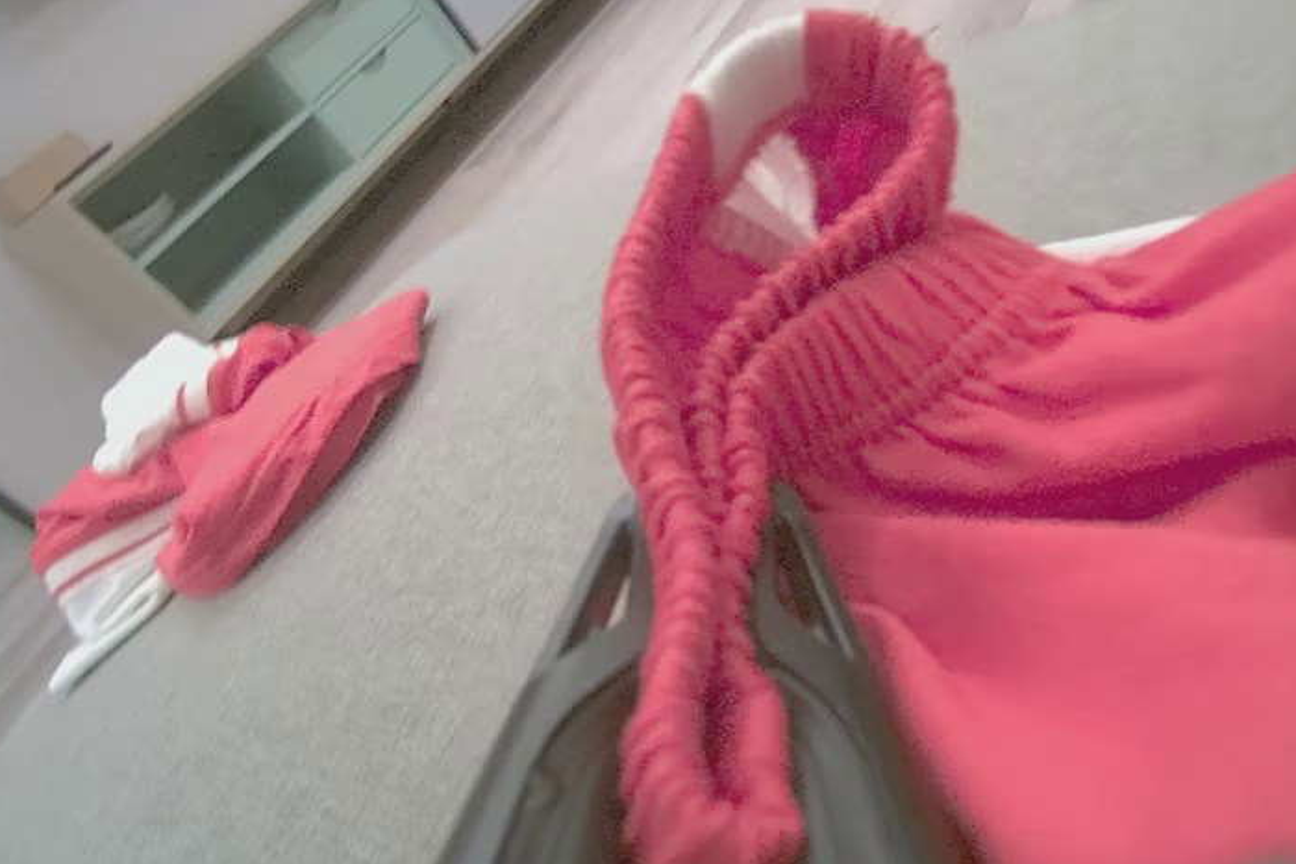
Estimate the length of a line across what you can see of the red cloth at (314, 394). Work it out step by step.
True size ≈ 17.6 cm
Edge pixels: (124, 554), (426, 301)
Size in the image = √((426 - 124)² + (554 - 301)²) = 394 px
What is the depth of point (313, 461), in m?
0.356
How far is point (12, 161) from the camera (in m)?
1.859
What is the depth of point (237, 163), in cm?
191.5
